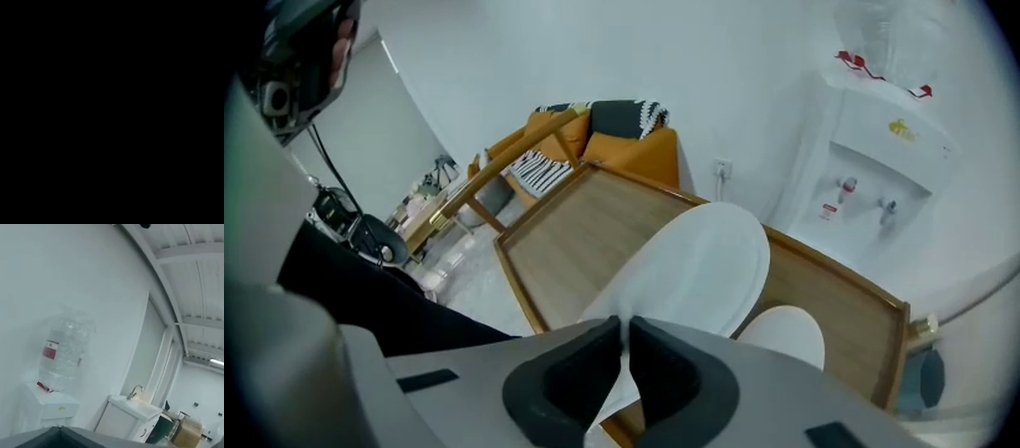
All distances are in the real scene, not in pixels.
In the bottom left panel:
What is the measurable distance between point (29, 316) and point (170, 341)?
3.384 metres

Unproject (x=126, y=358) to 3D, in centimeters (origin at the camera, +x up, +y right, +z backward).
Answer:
(-28.6, 18.6, -162.5)

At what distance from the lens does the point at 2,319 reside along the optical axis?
53.5 cm

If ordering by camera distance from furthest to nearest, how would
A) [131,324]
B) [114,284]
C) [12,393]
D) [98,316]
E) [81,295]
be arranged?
[131,324] → [114,284] → [98,316] → [81,295] → [12,393]

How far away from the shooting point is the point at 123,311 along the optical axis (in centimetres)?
149.3

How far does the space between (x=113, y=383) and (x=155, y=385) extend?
204.0 centimetres

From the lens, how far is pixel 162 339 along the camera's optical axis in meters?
3.382

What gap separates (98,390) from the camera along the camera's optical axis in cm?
123.2

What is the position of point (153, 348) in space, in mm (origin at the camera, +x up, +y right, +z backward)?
(-248, 915, -2859)

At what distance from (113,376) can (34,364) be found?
966mm

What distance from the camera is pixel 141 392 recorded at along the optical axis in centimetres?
178.8

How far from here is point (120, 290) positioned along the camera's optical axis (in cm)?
143.0

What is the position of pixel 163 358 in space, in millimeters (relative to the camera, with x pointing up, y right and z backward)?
(-528, 1321, -3261)

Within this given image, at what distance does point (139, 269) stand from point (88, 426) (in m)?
2.168

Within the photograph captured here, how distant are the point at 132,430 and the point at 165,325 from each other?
2.880 m

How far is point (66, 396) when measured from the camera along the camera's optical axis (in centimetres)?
67.5

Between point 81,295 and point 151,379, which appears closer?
point 81,295

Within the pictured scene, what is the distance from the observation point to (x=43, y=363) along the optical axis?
609 mm

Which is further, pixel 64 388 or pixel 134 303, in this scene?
pixel 134 303

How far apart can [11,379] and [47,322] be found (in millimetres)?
477

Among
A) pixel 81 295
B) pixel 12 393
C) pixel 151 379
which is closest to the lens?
pixel 12 393

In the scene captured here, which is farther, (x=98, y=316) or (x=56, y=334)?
(x=98, y=316)

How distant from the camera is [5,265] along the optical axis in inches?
21.42
